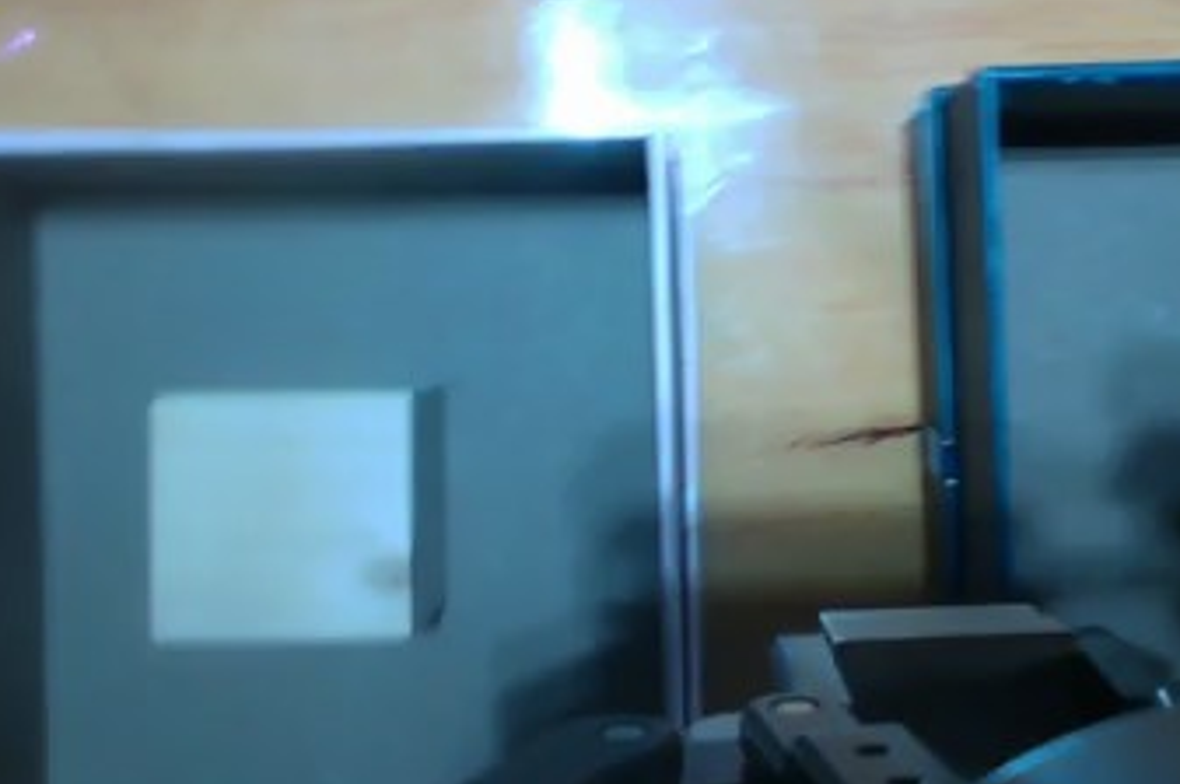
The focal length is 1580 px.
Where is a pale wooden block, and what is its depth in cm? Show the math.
Pixel: (281, 463)
Edge pixels: (152, 518), (411, 518)
Apparent span = 411 - 152 = 259 px
Actual span: about 5.0 cm
Distance from the camera = focal length * actual span / apparent span = 1580 * 5.0 / 259 = 30.5 cm
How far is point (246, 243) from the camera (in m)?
0.354
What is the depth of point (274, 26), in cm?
36.0
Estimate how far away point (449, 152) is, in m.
0.332
